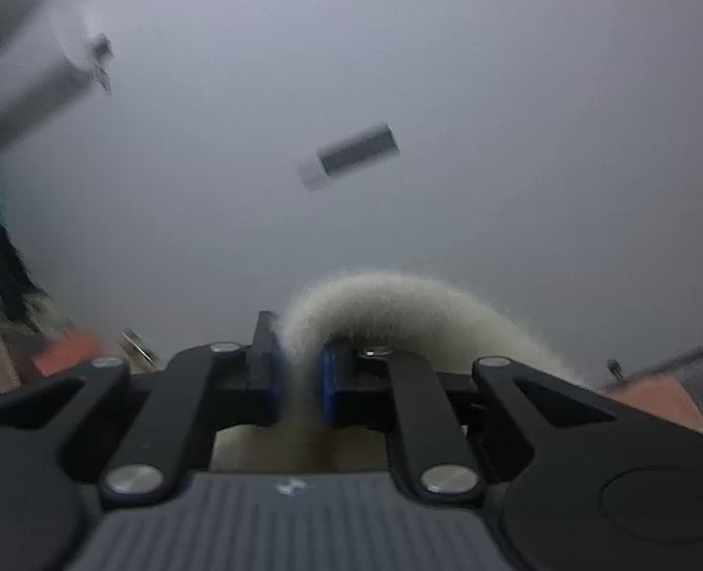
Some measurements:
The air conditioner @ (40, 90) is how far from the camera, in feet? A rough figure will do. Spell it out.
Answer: six feet
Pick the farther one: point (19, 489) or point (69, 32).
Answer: point (69, 32)
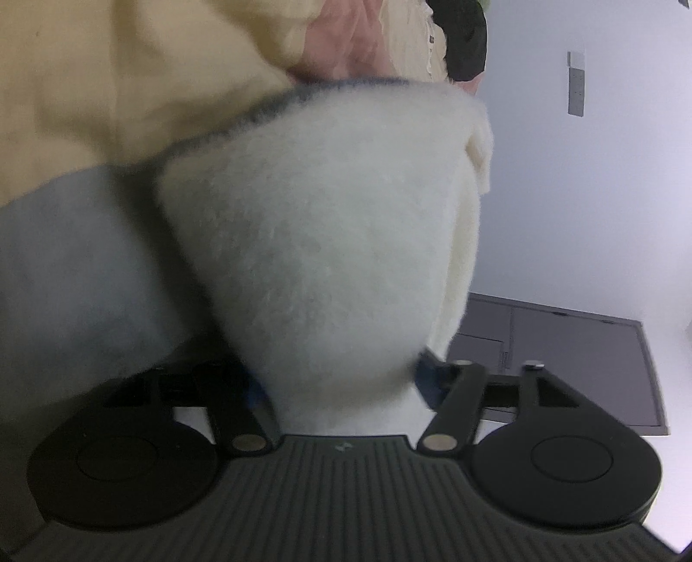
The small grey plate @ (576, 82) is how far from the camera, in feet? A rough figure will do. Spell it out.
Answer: four feet
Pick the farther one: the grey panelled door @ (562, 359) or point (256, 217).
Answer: the grey panelled door @ (562, 359)
